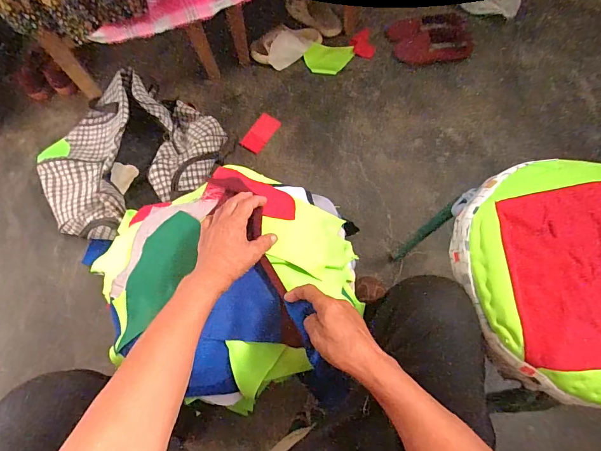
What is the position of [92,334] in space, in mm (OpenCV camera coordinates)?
(-493, 258, 858)

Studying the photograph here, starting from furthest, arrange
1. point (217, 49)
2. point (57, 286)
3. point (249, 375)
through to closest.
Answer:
1. point (217, 49)
2. point (57, 286)
3. point (249, 375)

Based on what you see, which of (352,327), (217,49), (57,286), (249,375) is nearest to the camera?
(352,327)

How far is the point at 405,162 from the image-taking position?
103.0 centimetres

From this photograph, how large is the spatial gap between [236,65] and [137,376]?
1.04 metres

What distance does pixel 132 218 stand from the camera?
60.8 centimetres

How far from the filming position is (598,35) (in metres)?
1.09

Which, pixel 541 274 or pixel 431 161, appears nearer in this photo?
pixel 541 274

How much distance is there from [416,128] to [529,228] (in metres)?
0.68

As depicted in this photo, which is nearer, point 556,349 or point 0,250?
point 556,349

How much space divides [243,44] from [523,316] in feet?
3.50

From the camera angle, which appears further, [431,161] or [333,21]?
[333,21]

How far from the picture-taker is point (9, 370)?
88.6 cm

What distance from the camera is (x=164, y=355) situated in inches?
14.02

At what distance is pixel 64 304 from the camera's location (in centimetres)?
91.4

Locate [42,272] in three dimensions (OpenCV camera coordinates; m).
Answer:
(-0.684, 0.125, 0.959)

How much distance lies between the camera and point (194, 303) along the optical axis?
397 mm

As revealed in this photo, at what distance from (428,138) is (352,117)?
0.23 meters

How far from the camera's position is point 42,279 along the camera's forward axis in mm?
957

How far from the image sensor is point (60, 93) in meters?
1.14

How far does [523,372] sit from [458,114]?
857 mm

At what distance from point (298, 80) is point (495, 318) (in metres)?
0.95

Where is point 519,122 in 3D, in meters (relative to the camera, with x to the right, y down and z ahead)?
(0.654, -0.308, 1.082)
